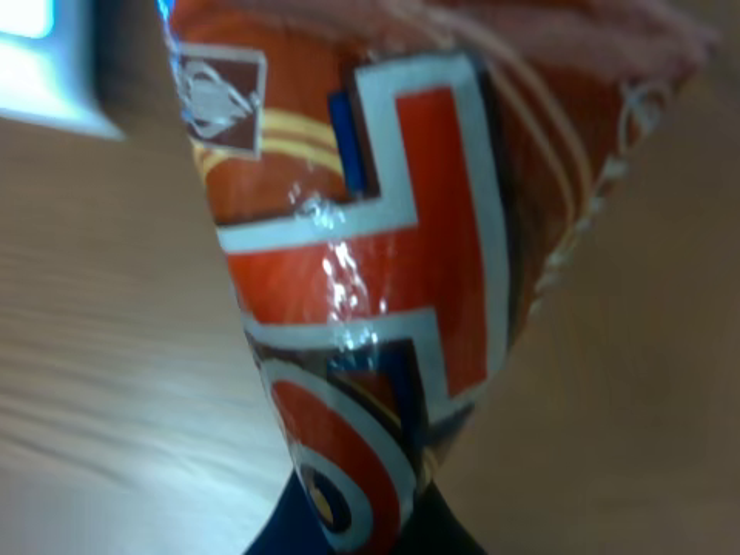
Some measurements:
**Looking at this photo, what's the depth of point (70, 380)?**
26.7 centimetres.

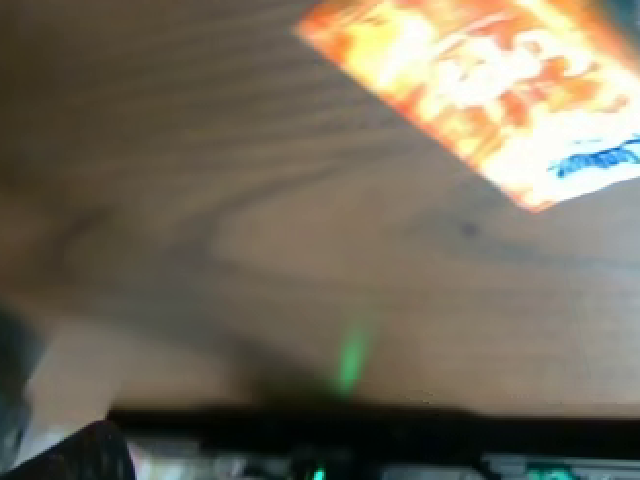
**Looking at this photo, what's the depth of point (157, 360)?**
40.6 centimetres.

